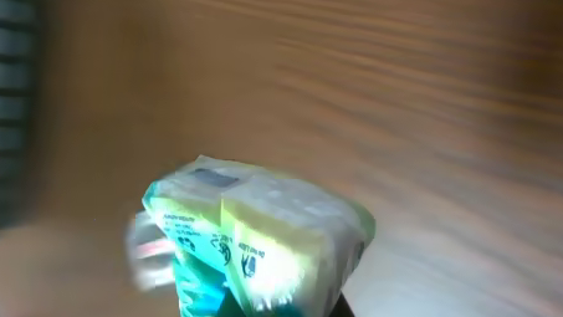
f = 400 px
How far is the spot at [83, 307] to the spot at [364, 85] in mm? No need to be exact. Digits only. 454
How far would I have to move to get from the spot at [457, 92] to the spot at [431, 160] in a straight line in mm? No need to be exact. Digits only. 36
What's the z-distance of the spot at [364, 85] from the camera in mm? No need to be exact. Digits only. 234
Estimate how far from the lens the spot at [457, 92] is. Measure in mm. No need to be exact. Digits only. 201
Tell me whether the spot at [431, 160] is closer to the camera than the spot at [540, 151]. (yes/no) no
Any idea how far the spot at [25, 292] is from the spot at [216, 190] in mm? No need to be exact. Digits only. 710
